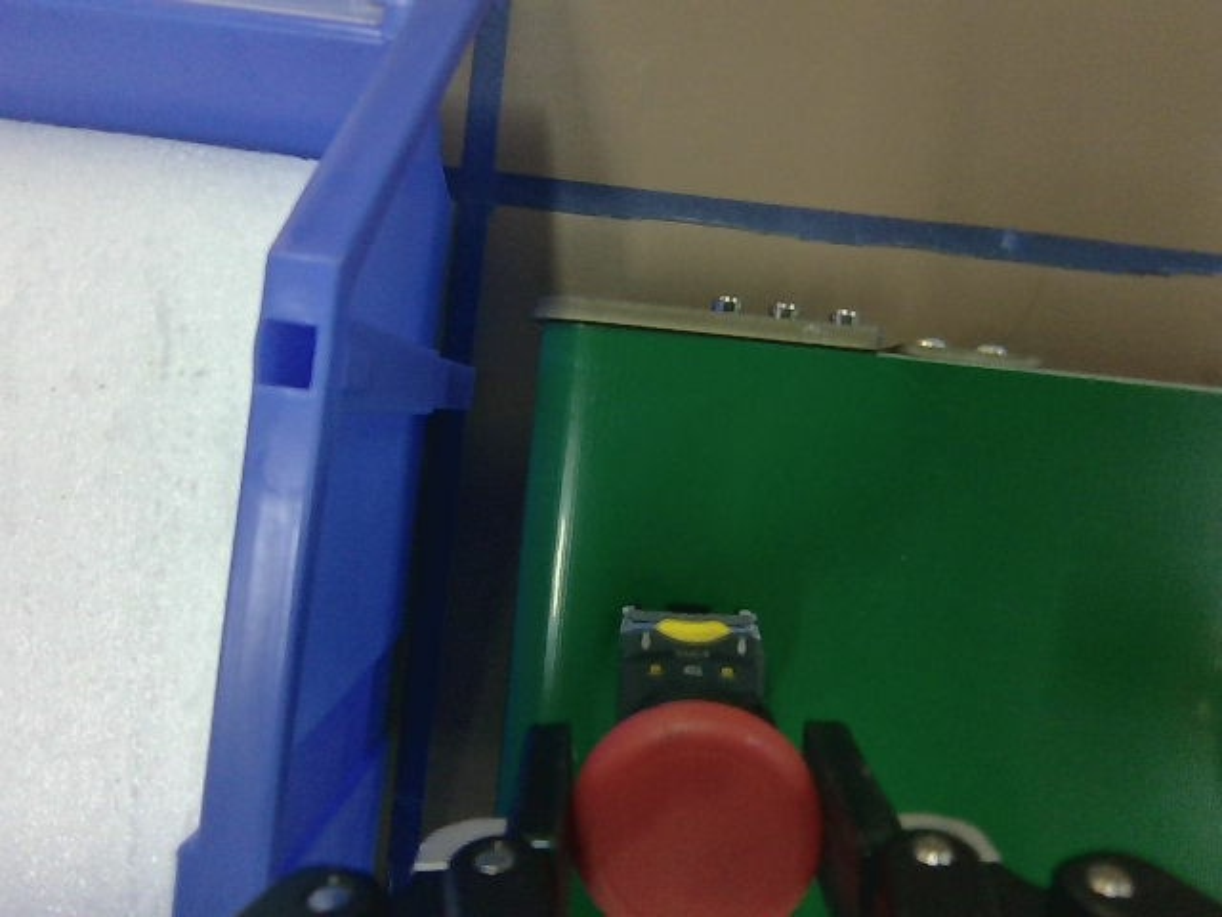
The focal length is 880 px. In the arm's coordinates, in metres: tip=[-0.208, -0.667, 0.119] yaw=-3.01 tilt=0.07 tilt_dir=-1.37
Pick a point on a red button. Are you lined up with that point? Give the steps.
Red button: pixel (694, 797)
Where the gripper would land: (684, 778)
Offset right in the picture ≈ 0.001 m
Offset up in the picture ≈ 0.004 m
Picture right, in the arm's axes = (cos(yaw), sin(yaw)) = (cos(-3.01), sin(-3.01)) = (-0.991, -0.131)
Picture up, in the arm's axes = (-sin(yaw), cos(yaw)) = (0.131, -0.991)
Move = offset right · picture right + offset up · picture up = 0.001 · (-0.991, -0.131) + 0.004 · (0.131, -0.991) = (0.000, -0.004) m
Target = tip + move = (-0.208, -0.667) + (0.000, -0.004) = (-0.208, -0.671) m
Distance to move = √(0.000² + (-0.004)²) = 0.004 m
Lined up (within 0.02 m)? 0.004 < 0.02, so yes
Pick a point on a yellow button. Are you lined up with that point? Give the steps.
Yellow button: pixel (690, 631)
Where the gripper would land: (684, 778)
Offset right in the picture ≈ 0.003 m
Offset up in the picture ≈ 0.022 m
Picture right, in the arm's axes = (cos(yaw), sin(yaw)) = (cos(-3.01), sin(-3.01)) = (-0.991, -0.131)
Picture up, in the arm's axes = (-sin(yaw), cos(yaw)) = (0.131, -0.991)
Move = offset right · picture right + offset up · picture up = 0.003 · (-0.991, -0.131) + 0.022 · (0.131, -0.991) = (0.000, -0.022) m
Target = tip + move = (-0.208, -0.667) + (0.000, -0.022) = (-0.208, -0.689) m
Distance to move = √(0.000² + (-0.022)²) = 0.022 m
Lined up (within 0.02 m)? 0.022 ≥ 0.02, so no
